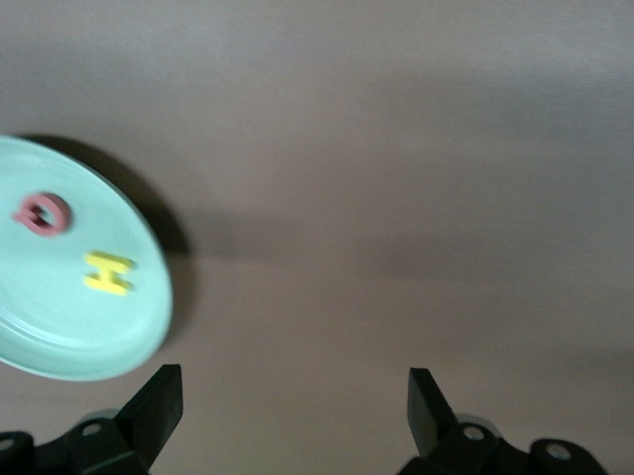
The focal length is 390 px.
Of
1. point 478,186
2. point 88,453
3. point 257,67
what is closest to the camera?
point 88,453

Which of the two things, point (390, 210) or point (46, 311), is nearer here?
point (390, 210)

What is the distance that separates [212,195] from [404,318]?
0.569ft

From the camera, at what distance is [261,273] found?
0.294 m

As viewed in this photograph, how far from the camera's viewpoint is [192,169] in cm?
26.4

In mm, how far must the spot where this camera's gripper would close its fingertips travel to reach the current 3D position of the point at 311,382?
183

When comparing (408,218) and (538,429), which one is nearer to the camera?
(408,218)

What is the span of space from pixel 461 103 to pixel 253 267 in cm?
18.3

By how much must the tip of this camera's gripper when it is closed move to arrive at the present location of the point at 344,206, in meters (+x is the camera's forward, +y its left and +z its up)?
(0.104, -0.027, 0.087)

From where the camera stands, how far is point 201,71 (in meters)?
0.238

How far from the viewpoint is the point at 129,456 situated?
0.086 metres

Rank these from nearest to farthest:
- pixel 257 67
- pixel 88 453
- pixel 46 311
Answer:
pixel 88 453 < pixel 257 67 < pixel 46 311

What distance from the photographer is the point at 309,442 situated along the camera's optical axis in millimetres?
369

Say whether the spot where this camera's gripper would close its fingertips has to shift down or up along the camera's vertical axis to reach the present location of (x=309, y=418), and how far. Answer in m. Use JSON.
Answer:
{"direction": "down", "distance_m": 0.101}

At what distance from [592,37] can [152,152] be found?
27.9cm

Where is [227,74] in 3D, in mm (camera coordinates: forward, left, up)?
(237, 58, 104)

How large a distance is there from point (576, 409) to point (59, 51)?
47.7 cm

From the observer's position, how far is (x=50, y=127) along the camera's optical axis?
0.844 feet

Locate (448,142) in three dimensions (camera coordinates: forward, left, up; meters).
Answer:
(0.246, -0.082, 0.064)

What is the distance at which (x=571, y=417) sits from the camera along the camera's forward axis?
336 mm

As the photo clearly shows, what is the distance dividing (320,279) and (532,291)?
16.0cm

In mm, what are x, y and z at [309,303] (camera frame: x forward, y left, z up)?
(303, 8, -48)

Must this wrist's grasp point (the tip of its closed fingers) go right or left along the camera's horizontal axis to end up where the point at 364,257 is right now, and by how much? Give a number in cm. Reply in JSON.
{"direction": "right", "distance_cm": 4.3}

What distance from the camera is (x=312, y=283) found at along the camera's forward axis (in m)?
0.295

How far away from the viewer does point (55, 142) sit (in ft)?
0.857

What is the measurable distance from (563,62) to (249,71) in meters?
0.187
